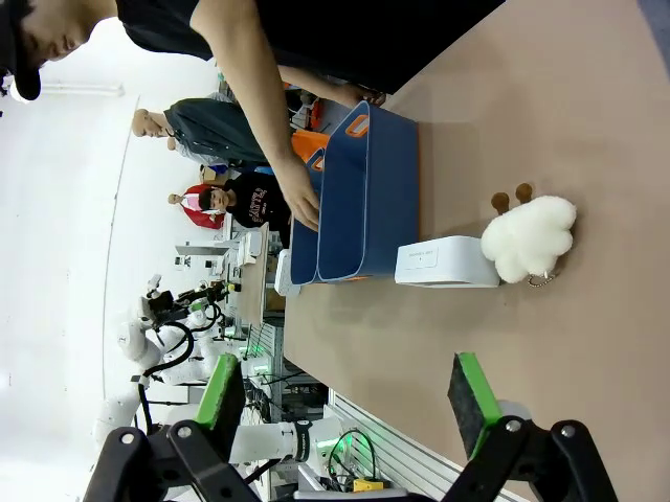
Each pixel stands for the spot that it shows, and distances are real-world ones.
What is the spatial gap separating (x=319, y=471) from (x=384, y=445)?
0.958ft

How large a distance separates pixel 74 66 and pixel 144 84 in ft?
3.920

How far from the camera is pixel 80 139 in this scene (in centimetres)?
465.3

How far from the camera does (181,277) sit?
5212mm

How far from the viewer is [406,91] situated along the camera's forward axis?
0.633 metres

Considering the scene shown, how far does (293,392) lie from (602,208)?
2694 millimetres

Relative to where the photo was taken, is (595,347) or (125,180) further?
(125,180)

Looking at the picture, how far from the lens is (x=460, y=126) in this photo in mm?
484

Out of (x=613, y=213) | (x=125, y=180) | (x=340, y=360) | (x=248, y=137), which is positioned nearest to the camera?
(x=613, y=213)

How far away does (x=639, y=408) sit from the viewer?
21.9 centimetres

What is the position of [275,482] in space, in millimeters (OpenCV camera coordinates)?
(-418, 1464, 2162)

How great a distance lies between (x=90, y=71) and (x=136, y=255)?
2.908 m

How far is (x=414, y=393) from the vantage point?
530 millimetres

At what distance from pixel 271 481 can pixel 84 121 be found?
561.9 centimetres

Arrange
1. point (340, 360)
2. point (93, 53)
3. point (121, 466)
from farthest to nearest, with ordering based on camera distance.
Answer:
1. point (93, 53)
2. point (340, 360)
3. point (121, 466)

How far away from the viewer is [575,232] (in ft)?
1.008

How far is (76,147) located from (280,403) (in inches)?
200.43

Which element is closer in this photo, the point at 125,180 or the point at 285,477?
the point at 285,477

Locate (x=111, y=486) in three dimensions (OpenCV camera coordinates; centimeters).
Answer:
(-5.5, 5.5, 6.8)

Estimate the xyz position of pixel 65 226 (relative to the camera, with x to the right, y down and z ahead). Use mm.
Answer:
(-4009, -469, 4530)

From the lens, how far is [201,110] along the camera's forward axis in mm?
1965

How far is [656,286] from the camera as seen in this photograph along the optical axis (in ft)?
0.729

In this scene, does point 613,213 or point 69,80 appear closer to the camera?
point 613,213
